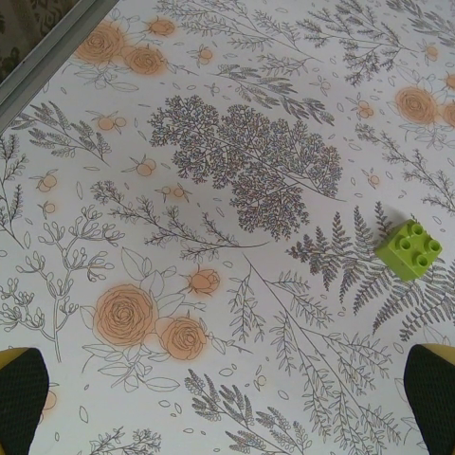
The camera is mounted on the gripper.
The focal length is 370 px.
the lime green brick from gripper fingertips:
21.1 cm
